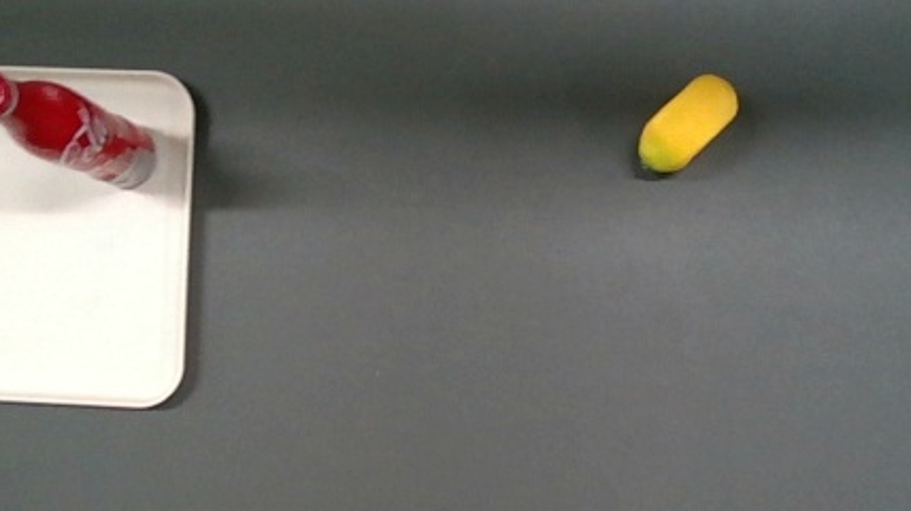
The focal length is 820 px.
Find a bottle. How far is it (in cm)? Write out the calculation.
Pixel: (47, 118)
Edges: (36, 155), (69, 90)
Size in the image = sqrt((69 - 36)**2 + (155 - 90)**2) = 73 px
True size ~ 4.8 cm
Depth = focal length * true size / size in the image = 820 * 4.8 / 73 = 53.9 cm
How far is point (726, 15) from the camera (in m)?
0.64
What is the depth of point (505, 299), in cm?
65.0
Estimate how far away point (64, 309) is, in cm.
65.8
